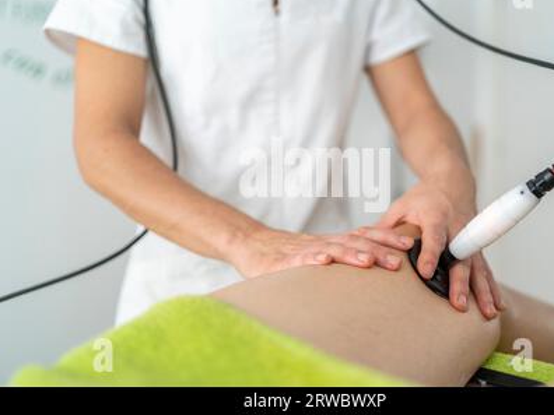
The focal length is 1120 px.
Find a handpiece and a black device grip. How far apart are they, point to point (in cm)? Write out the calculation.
Handpiece: pixel (479, 234), depth: about 117.8 cm
Black device grip: pixel (439, 271), depth: about 122.1 cm
Gap in the image plane: about 5.6 cm
Depth gap = 122.1 - 117.8 = 4.3 cm
Straight-line distance = sqrt(gap in the image plane^2 + depth gap^2) = sqrt(5.6^2 + 4.3^2) = 7.1 cm
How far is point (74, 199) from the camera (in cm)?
179.7
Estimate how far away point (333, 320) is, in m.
1.051
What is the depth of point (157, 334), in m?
0.935
